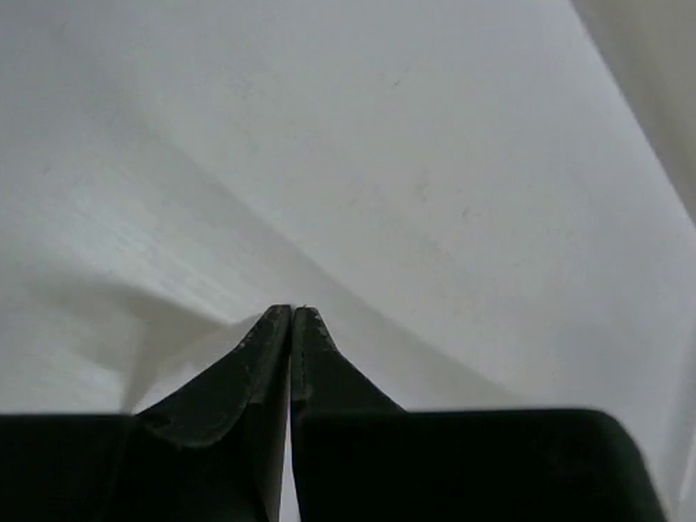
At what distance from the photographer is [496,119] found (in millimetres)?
359

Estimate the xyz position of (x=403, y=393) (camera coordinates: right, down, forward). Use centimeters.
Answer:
(3.1, 7.6, 31.5)

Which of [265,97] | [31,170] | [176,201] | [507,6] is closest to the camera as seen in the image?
[31,170]

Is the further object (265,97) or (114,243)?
(265,97)

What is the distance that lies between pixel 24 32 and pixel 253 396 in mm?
172

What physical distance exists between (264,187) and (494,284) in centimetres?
18.5

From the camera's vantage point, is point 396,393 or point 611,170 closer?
point 396,393

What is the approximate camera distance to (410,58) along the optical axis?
1.004ft

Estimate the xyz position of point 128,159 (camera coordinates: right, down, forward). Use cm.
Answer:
(-8.6, -4.0, 20.8)

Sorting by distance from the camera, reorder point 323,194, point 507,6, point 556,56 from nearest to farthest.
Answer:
point 323,194 → point 507,6 → point 556,56

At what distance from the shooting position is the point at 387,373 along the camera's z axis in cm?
30.7

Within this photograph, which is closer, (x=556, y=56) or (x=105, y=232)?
(x=105, y=232)

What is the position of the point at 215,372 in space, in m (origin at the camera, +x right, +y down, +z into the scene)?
(-0.023, 0.020, 0.095)

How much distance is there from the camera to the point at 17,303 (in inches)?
7.27

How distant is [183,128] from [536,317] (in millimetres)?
288

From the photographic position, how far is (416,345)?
0.321 metres

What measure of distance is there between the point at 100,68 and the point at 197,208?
2.57 inches

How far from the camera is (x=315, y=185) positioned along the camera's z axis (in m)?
0.267

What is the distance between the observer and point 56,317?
0.634ft

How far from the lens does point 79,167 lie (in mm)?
196

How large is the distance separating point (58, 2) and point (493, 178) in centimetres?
26.5

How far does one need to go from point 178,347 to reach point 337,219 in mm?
101

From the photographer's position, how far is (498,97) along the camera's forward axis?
1.180ft
